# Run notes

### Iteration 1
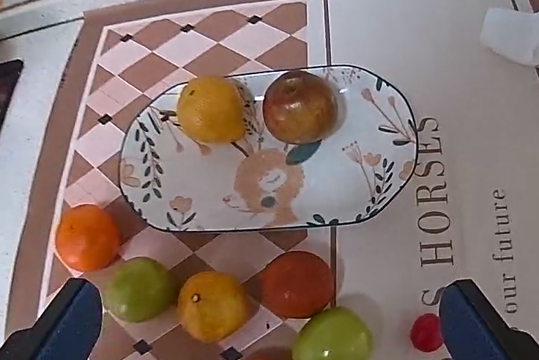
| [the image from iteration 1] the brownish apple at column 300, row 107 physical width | 6.3 cm |

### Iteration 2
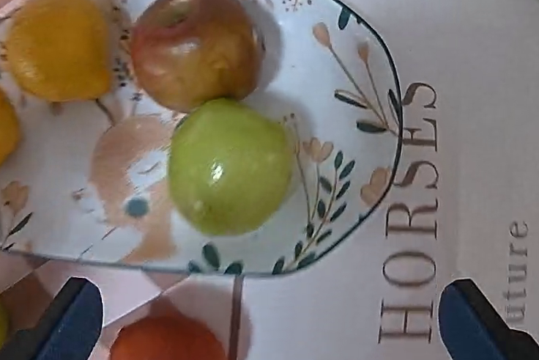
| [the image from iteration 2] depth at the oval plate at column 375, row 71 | 21.8 cm |
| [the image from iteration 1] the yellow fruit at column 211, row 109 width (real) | 6.0 cm |
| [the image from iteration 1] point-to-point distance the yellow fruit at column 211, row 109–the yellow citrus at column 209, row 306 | 16.2 cm |
